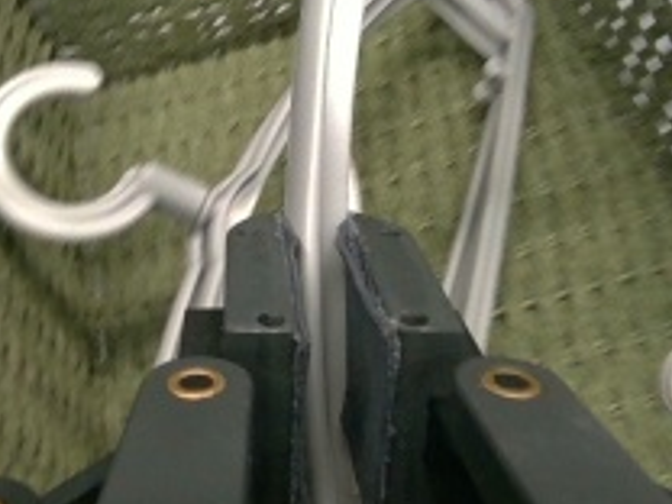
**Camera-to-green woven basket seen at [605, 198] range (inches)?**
approx. 11.9 inches

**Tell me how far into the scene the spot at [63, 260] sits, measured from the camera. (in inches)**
approx. 11.2 inches

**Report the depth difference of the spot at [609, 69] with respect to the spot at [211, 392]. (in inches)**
approx. 10.2 inches

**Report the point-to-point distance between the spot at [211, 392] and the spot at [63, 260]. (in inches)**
approx. 9.3 inches

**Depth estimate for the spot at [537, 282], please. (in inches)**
approx. 11.3 inches

